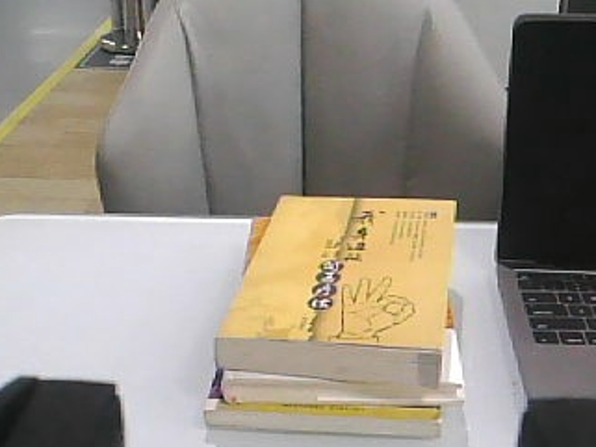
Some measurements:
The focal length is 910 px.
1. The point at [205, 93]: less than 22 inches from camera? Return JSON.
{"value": false}
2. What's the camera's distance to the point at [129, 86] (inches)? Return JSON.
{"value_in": 41.1}
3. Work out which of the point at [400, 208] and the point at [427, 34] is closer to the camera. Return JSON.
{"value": "point at [400, 208]"}
